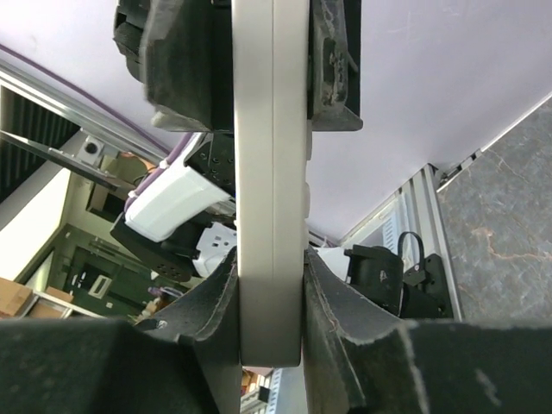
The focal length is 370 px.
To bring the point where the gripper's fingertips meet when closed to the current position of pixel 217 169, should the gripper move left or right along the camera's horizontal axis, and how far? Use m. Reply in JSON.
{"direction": "left", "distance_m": 0.046}

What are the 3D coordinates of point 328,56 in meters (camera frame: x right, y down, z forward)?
(0.012, -0.035, 0.087)

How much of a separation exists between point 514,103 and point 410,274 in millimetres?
325

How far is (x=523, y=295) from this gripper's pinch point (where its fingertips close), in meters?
0.378

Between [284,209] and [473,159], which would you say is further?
[473,159]

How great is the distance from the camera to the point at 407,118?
64.6 centimetres

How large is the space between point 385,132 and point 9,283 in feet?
11.582

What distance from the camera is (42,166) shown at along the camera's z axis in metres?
4.290

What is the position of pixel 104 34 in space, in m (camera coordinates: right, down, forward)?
(-0.293, -0.295, 0.634)

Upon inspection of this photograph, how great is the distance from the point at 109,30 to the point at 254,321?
674 mm

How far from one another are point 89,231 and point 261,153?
5296 millimetres

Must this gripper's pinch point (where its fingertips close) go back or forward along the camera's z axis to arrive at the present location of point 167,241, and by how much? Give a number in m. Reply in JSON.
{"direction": "forward", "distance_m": 0.313}

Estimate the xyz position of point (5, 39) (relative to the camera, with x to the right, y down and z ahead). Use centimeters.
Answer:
(-49.2, -30.6, 67.2)

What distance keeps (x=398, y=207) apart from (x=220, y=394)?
682 millimetres

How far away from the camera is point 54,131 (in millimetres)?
4311

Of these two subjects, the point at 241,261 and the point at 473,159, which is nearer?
the point at 241,261

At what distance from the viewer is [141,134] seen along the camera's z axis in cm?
75.9

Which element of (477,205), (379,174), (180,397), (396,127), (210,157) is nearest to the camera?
(180,397)

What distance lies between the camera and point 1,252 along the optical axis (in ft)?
12.659

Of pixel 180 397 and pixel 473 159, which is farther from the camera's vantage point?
pixel 473 159

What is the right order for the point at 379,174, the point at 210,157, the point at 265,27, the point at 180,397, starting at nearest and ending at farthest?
the point at 180,397 → the point at 265,27 → the point at 210,157 → the point at 379,174

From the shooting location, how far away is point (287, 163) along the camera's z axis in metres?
0.101

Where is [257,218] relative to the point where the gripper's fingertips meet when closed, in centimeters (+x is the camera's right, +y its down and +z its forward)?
(-0.4, -1.4, -4.4)

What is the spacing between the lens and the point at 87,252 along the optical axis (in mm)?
4657

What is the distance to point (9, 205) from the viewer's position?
12.788 ft

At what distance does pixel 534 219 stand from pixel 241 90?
0.461 meters

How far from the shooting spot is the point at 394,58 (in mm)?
581
